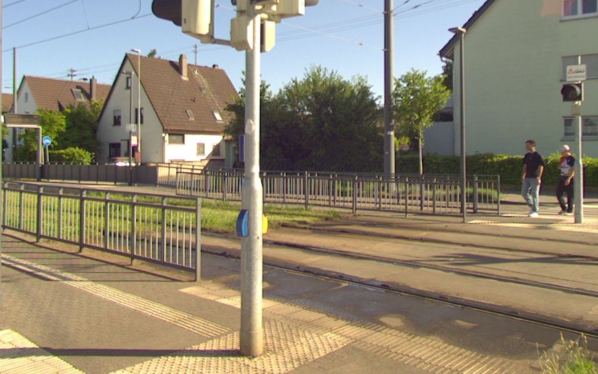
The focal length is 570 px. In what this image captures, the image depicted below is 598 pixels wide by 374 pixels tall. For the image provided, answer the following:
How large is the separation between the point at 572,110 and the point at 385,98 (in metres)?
9.95

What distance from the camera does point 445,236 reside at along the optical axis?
10.6 meters

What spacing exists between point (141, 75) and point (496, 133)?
29.9 metres

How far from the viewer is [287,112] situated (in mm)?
32242

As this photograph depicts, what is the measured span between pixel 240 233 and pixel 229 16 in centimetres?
681

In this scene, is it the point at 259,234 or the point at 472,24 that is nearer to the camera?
the point at 259,234

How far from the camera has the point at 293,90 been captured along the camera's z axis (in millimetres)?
30455

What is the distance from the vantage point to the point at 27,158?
4733cm

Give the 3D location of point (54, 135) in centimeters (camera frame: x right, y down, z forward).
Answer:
(-1802, -371, 4109)

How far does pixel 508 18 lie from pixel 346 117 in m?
9.38

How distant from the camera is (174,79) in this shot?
4963 cm

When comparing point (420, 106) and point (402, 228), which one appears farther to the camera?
point (420, 106)

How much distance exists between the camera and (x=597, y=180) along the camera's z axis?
21514 mm

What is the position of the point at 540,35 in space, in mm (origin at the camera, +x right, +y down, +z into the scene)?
(11624, -7128, 27397)

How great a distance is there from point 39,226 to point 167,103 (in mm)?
38516

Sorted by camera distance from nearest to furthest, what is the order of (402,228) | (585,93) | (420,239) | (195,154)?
(420,239) → (402,228) → (585,93) → (195,154)

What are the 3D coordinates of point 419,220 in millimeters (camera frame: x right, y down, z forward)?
(2709, 723, 13085)

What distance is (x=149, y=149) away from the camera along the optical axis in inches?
1801

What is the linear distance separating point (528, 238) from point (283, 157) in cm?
2211

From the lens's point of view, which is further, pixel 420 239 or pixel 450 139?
pixel 450 139

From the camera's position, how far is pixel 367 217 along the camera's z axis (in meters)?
13.7

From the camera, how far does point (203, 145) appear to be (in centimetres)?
4814

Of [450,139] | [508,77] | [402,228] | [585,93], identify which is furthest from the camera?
[450,139]
